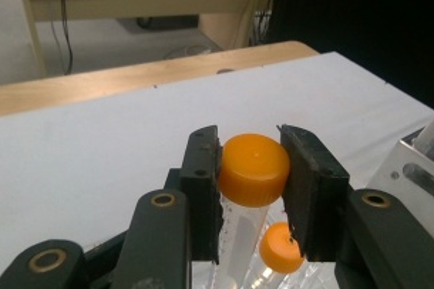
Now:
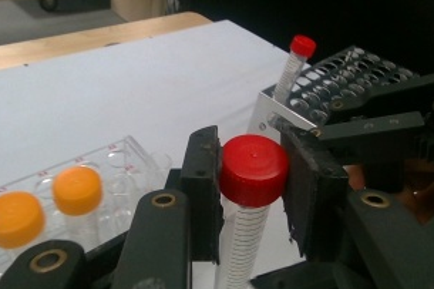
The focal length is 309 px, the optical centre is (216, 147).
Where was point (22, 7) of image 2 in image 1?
[121, 23]
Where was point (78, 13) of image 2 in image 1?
[169, 31]
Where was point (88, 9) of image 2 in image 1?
[178, 27]
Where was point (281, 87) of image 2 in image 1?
[425, 136]
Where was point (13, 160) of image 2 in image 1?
[151, 178]
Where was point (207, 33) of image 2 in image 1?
[316, 65]
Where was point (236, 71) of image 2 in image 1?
[350, 108]
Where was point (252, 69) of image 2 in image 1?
[366, 106]
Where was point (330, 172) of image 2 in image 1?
on the gripper
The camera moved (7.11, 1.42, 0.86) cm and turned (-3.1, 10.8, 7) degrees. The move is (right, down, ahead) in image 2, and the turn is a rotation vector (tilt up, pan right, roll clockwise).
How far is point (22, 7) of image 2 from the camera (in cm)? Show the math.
Match in image 1: (121, 23)
Lens distortion: small
Corrected for the turn = (121, 23) rotated by (3.1, -10.8, -7) degrees = (31, 9)
Shift in x = 31 - 22 = 9 px, too small to triangulate
Estimated depth ≈ 200.1 cm
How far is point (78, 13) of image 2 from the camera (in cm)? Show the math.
Match in image 1: (169, 31)
Lens distortion: small
Corrected for the turn = (169, 31) rotated by (3.1, -10.8, -7) degrees = (89, 16)
Shift in x = 89 - 78 = 11 px
Pixels from centre = 89 - 216 = -127 px
Depth = (focal length · move right - pixels from centre · move ahead) / shift = (309 · 7.11 - (-127) · 0.86) / 11 = (2196.99 - (-109.22)) / 11 = 2306.21 / 11 = 209.7 cm
